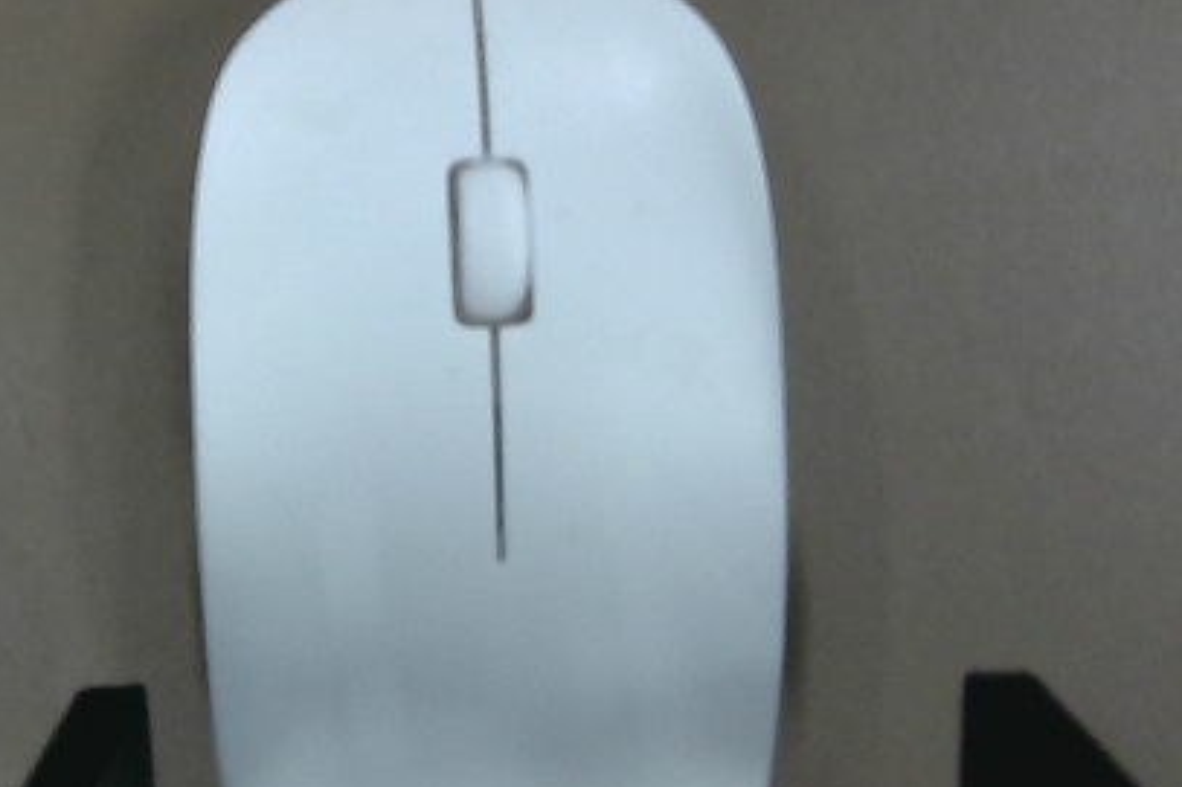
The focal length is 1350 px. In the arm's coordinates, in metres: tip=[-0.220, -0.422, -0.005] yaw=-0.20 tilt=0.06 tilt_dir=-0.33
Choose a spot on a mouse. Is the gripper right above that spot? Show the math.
Mouse: pixel (489, 323)
Going straight down, the gripper lands at: (546, 709)
Gap right in the picture ≈ -0.007 m
Gap up in the picture ≈ 0.050 m
Picture right, in the arm's axes = (cos(yaw), sin(yaw)) = (cos(-0.20), sin(-0.20)) = (0.980, -0.199)
Picture up, in the arm's axes = (-sin(yaw), cos(yaw)) = (0.199, 0.980)
Move = gap right * picture right + gap up * picture up = -0.007 * (0.980, -0.199) + 0.050 * (0.199, 0.980) = (0.003, 0.050) m
New position = tip + move = (-0.220, -0.422) + (0.003, 0.050) = (-0.217, -0.372) m
Distance to move = sqrt(0.003^2 + 0.050^2) = 0.050 m
Lined up (within 0.02 m)? 0.050 >= 0.02, so no
